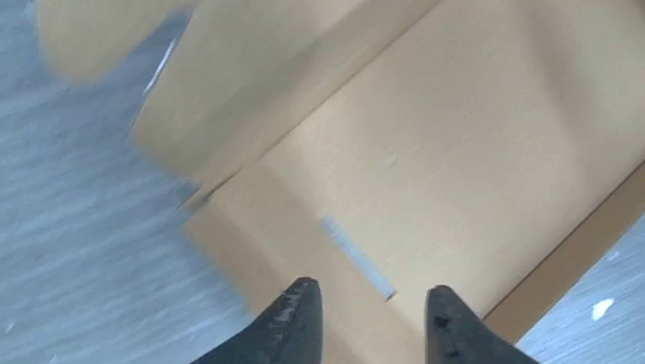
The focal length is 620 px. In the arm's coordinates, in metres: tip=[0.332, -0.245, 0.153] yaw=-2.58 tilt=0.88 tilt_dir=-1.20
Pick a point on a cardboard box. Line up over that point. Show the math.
Cardboard box: pixel (450, 82)
Spot straight below the gripper: (308, 255)
Offset right in the picture ≈ 0.066 m
Offset up in the picture ≈ 0.080 m
Picture right, in the arm's axes = (cos(yaw), sin(yaw)) = (cos(-2.58), sin(-2.58)) = (-0.846, -0.533)
Picture up, in the arm's axes = (-sin(yaw), cos(yaw)) = (0.533, -0.846)
Move = offset right × picture right + offset up × picture up = 0.066 × (-0.846, -0.533) + 0.080 × (0.533, -0.846) = (-0.013, -0.103) m
New position = tip + move = (0.332, -0.245) + (-0.013, -0.103) = (0.319, -0.348) m
Length of the move = √((-0.013)² + (-0.103)²) = 0.104 m
Lined up to begin with (within 0.02 m)? 0.104 ≥ 0.02, so no
